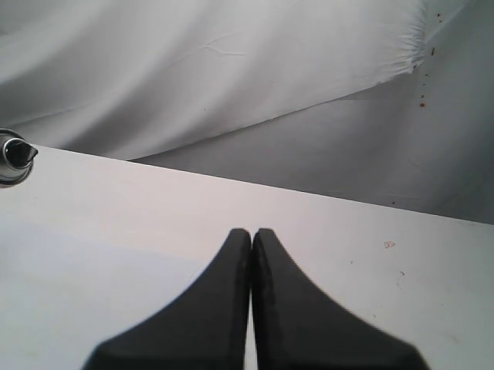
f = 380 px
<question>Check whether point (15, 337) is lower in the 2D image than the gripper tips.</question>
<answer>Yep</answer>
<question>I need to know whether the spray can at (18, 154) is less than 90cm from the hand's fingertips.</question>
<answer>Yep</answer>
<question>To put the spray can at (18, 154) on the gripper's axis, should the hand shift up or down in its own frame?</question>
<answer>Down</answer>
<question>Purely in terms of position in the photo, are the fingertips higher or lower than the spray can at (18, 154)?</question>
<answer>Lower</answer>
